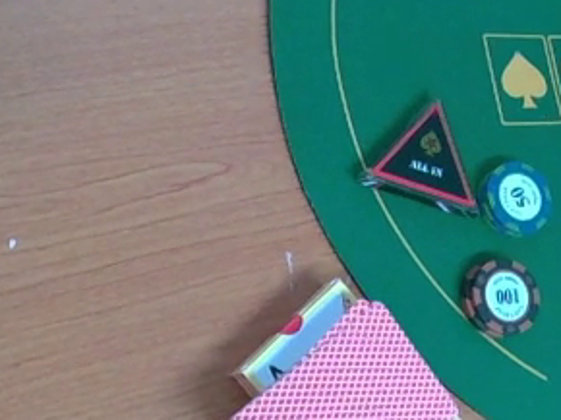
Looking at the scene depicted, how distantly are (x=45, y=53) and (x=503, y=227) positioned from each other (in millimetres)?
248

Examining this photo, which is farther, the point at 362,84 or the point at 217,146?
the point at 362,84

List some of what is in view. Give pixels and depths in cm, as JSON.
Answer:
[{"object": "cards", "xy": [347, 413], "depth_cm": 32.4}]

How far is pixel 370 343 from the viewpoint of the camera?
0.335 meters

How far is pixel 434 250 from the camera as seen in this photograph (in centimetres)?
39.5

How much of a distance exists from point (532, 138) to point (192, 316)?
222 millimetres

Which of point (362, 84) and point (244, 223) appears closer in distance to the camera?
point (244, 223)

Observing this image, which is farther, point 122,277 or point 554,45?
point 554,45

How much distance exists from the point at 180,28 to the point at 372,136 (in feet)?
0.369

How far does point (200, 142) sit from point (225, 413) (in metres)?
0.131

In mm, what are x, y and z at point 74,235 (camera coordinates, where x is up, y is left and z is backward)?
(-12, 93, -342)

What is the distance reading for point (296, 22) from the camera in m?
0.408

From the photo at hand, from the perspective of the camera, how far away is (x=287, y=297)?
36.6cm

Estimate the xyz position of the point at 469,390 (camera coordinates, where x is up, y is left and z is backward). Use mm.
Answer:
(-92, -96, -380)

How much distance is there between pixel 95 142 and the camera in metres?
0.358

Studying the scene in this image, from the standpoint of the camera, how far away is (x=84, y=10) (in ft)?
1.228

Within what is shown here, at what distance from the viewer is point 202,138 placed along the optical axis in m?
0.375

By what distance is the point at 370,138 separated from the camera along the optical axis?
0.402 metres
